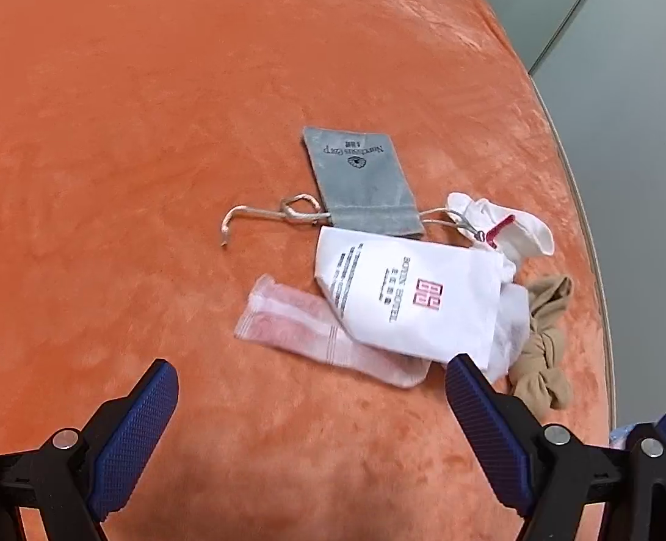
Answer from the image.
[INFO] point [10, 243] or point [455, 126] farther away: point [455, 126]
[INFO] point [14, 215] camera distance (m): 0.169
[INFO] white sock in view: Yes
[INFO] shallower of the pink plastic wrapper and point [115, 7]: pink plastic wrapper
[INFO] Distance (point [65, 23], the grey drawstring pouch located at [360, 182]) (m): 0.334
